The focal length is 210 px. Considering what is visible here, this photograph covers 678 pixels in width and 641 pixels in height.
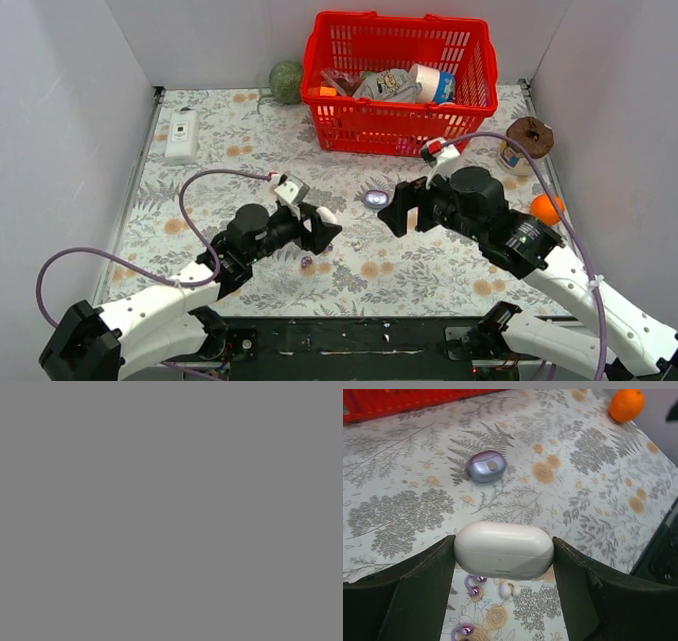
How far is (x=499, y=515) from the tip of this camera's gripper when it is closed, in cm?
17.1

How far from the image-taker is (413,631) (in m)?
0.081

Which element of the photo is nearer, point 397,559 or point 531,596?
point 397,559

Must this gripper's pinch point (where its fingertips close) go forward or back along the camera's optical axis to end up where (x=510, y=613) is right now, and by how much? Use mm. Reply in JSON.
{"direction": "forward", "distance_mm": 122}

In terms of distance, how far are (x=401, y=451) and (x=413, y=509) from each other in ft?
0.322

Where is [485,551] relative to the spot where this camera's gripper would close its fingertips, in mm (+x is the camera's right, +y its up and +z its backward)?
(-11, -3, 24)

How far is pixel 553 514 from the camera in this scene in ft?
1.160

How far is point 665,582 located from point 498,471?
0.364m

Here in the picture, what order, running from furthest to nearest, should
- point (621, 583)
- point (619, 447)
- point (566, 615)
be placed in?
point (619, 447), point (566, 615), point (621, 583)

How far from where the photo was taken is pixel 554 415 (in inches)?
17.85

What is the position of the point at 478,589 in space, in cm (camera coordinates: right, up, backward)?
(-3.6, -9.3, -26.3)

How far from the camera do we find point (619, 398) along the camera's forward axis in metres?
0.483

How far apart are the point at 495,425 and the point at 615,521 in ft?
0.966

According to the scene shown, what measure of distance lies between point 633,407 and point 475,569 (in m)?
0.555

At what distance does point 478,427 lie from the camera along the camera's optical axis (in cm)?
37.3

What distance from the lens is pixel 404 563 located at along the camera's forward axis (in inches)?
3.66

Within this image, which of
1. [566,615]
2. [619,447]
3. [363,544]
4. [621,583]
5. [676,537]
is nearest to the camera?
[621,583]

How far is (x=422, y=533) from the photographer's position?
0.274 meters

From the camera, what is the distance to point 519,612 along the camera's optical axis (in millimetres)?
275

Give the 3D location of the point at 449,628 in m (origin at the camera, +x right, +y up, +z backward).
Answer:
(-0.068, -0.133, -0.243)

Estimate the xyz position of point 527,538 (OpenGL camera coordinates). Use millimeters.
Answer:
(13, -13, -127)

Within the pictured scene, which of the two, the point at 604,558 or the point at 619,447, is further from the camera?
the point at 619,447

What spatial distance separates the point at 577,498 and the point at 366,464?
34.6 cm

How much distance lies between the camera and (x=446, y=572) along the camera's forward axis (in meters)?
0.124

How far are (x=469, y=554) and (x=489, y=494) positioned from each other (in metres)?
0.211

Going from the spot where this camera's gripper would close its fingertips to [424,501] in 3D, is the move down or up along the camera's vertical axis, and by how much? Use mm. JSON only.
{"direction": "up", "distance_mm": 40}
